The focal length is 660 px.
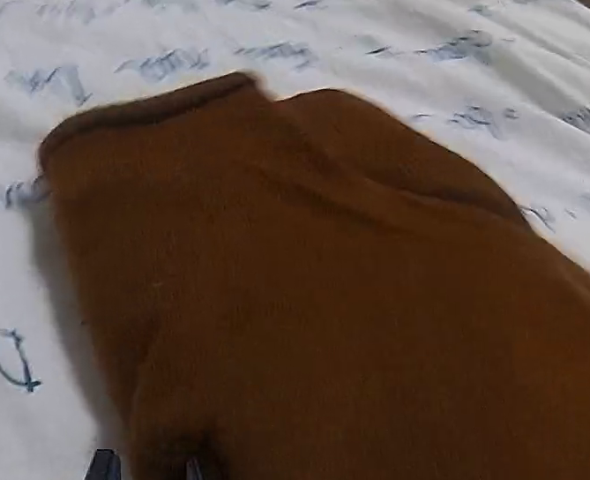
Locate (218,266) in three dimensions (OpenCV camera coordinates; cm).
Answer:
(-2.3, 0.8, 20.1)

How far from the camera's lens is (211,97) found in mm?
258

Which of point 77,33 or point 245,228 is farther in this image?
point 77,33

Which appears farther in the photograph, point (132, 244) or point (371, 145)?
point (371, 145)

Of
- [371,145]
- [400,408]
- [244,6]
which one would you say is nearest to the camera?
[400,408]

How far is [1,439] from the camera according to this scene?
0.584 feet

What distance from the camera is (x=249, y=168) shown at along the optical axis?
0.763 ft

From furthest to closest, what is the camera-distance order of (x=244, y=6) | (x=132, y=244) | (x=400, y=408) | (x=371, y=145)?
1. (x=244, y=6)
2. (x=371, y=145)
3. (x=132, y=244)
4. (x=400, y=408)

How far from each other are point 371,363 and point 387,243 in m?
0.048

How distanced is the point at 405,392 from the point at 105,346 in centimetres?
9.1

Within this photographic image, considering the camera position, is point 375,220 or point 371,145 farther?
point 371,145

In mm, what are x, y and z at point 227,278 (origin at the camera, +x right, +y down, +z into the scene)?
(-20, 11, 198)

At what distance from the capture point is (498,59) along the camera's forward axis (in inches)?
14.74

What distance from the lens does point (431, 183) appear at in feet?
0.844

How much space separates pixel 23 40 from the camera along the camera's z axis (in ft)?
0.936

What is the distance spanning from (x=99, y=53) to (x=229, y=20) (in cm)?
7.8

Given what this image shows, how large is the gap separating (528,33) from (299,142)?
9.47 inches

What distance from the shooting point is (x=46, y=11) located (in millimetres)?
305

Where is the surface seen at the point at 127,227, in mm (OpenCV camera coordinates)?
(-55, -5, 216)

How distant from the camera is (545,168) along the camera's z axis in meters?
0.323

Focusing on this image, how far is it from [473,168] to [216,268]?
127mm

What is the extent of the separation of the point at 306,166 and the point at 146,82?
0.301 ft

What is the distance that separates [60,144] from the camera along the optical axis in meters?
0.237
